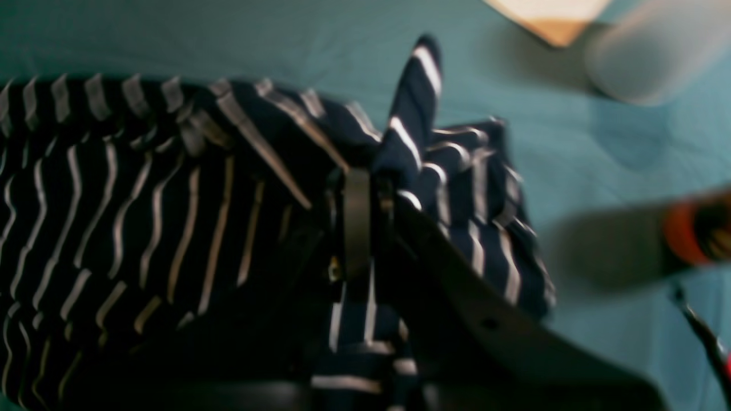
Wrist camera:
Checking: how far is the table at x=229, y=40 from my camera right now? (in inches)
Roughly 11.7 in.

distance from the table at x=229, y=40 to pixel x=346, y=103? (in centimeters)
About 13.0 cm apart.

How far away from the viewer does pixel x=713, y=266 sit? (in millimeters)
258 mm from the camera.

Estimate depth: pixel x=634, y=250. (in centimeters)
I'd estimate 26.0 cm.

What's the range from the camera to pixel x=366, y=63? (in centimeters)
Pixel x=366, y=63 sits about 29.5 cm away.

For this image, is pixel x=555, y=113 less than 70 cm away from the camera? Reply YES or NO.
YES

